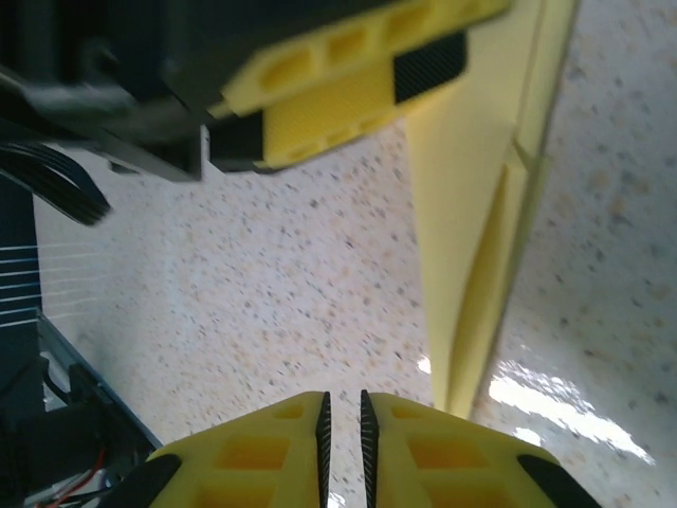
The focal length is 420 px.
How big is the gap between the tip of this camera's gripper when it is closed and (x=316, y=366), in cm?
8.3

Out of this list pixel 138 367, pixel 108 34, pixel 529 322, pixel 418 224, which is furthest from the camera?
pixel 138 367

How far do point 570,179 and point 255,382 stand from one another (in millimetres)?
169

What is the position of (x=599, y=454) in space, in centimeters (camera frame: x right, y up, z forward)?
(6.5, -4.9, 10.3)

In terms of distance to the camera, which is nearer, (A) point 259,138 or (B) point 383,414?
(B) point 383,414

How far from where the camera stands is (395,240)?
140 mm

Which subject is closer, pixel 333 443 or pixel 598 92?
pixel 598 92

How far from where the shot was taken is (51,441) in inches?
13.63

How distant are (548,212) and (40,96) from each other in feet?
0.35

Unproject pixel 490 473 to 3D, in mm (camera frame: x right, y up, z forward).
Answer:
(21, -30, 58)

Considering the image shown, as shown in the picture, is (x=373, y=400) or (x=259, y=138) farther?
(x=259, y=138)

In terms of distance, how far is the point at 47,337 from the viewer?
572mm

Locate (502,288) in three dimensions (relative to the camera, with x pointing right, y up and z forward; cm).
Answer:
(4.5, -0.8, 11.5)

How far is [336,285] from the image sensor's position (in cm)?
16.2

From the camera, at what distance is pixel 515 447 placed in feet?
0.21

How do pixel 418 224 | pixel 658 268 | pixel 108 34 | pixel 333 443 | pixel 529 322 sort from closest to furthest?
pixel 108 34 → pixel 658 268 → pixel 529 322 → pixel 418 224 → pixel 333 443

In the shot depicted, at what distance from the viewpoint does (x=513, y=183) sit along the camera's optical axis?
11.1 cm

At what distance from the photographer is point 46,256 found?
53.6 centimetres

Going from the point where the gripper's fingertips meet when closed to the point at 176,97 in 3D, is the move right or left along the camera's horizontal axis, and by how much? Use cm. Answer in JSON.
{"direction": "left", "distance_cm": 2.7}

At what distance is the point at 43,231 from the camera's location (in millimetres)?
533

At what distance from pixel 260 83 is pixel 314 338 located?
4.78 inches

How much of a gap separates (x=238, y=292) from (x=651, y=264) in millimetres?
172

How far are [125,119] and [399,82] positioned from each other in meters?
0.08

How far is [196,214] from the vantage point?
236 millimetres

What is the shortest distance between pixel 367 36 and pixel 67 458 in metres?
0.42

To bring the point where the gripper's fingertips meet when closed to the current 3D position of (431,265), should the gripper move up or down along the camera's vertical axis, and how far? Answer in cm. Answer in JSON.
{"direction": "up", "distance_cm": 3.2}

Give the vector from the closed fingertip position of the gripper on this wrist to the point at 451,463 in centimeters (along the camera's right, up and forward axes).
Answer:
(1.8, -0.1, -2.2)
